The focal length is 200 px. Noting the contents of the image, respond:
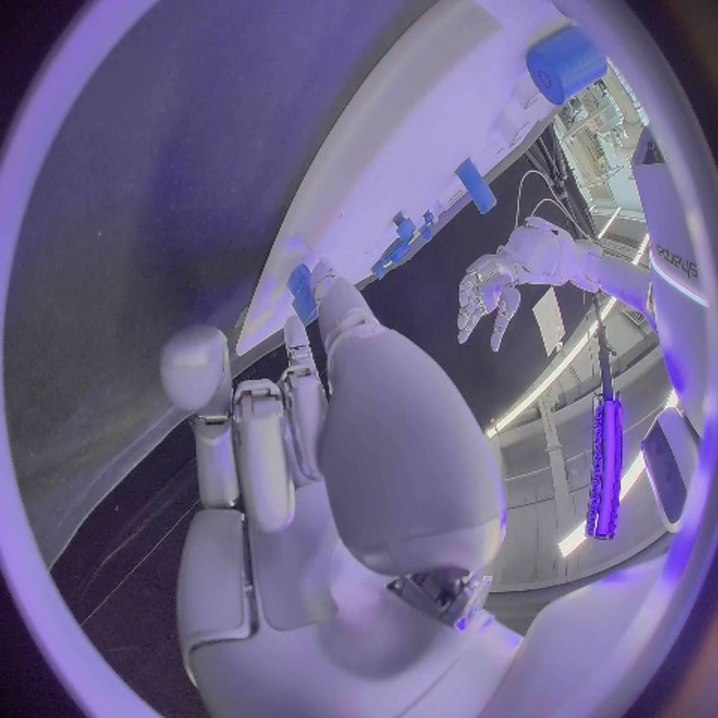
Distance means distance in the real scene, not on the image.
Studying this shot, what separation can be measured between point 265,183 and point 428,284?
1.098 m

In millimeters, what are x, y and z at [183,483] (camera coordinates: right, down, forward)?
(-535, 318, 457)

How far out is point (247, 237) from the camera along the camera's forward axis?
0.235 ft

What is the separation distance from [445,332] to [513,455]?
7.543ft

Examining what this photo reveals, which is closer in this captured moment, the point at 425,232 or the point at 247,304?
the point at 247,304

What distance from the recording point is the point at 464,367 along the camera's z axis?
1095mm

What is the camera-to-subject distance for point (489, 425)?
3.740ft

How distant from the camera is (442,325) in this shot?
1.061 m

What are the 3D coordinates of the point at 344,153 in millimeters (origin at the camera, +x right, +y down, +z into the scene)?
(-3, -59, 58)

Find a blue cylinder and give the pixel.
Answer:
(566,65)

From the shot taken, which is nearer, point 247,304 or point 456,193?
point 247,304

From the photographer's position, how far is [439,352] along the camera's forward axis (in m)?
1.095

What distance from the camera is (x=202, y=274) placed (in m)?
0.066

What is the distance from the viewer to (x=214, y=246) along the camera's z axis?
0.199 feet

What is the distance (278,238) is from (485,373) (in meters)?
1.320

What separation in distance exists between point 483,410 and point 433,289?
28.16 inches

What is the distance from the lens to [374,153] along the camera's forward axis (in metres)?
0.058

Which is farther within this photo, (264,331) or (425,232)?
(425,232)
